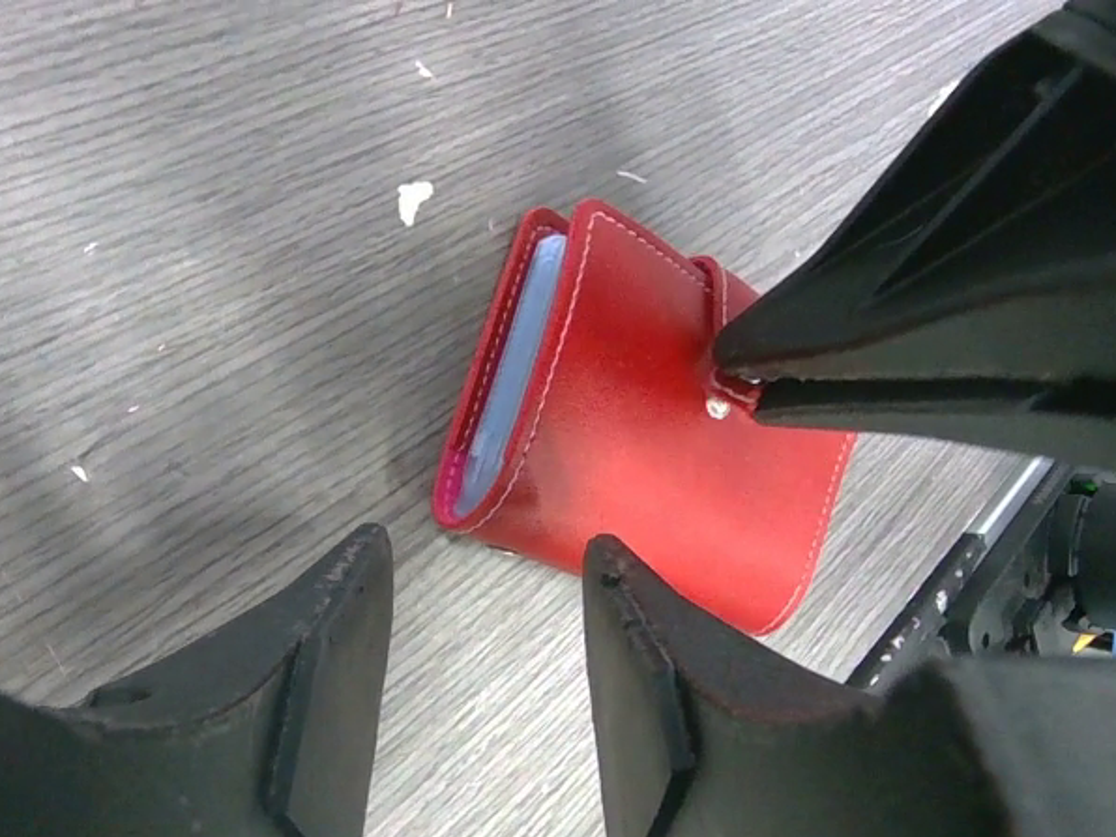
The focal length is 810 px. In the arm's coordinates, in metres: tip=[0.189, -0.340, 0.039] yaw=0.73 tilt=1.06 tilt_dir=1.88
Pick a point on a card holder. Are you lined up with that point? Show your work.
Card holder: pixel (639, 459)
Going straight down, the gripper lands at: (416, 544)
Gap right in the image ≈ 0.038 m
Gap up in the image ≈ 0.017 m
Image right, in the arm's axes = (cos(yaw), sin(yaw)) = (cos(0.73), sin(0.73)) = (0.745, 0.667)
Image up, in the arm's axes = (-sin(yaw), cos(yaw)) = (-0.667, 0.745)
Move = gap right · image right + gap up · image up = 0.038 · (0.745, 0.667) + 0.017 · (-0.667, 0.745) = (0.017, 0.038) m
Target = tip + move = (0.189, -0.340) + (0.017, 0.038) = (0.206, -0.302) m
Length of the move = √(0.017² + 0.038²) = 0.042 m
Lined up (within 0.02 m)? 0.042 ≥ 0.02, so no
